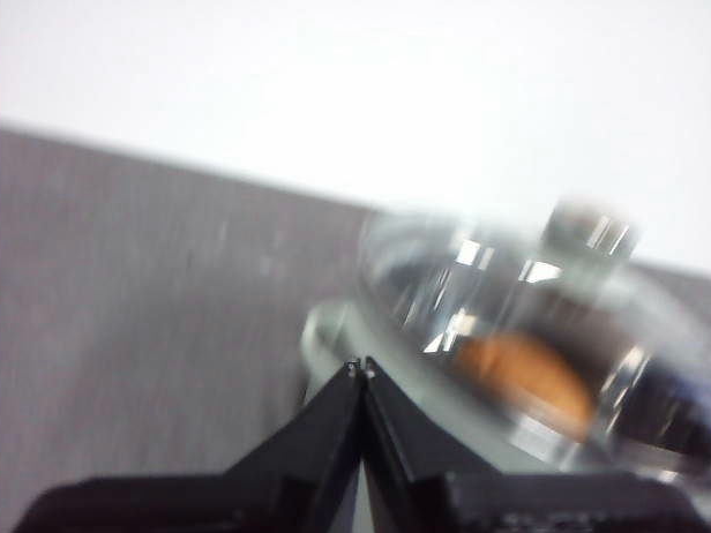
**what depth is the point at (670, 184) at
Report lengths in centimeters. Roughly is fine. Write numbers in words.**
Eighty-seven centimetres.

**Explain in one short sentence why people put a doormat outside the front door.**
People use a doormat to wipe dirt off their shoes before going inside.

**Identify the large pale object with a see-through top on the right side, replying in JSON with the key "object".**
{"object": "pot with a glass lid"}

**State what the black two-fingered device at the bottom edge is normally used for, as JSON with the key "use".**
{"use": "grasping and holding objects"}

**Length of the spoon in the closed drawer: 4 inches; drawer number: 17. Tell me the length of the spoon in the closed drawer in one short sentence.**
The spoon in the closed drawer is 4 inches long.

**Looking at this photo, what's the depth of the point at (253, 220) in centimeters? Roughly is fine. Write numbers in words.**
Sixty-seven centimetres.

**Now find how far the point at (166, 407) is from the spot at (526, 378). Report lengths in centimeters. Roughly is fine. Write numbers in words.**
Twenty-four centimetres.

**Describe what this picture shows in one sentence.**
A blurry view past a black gripper shows a pale pot with a glass lid and an orange item visible through it, on a grey surface against a white background.

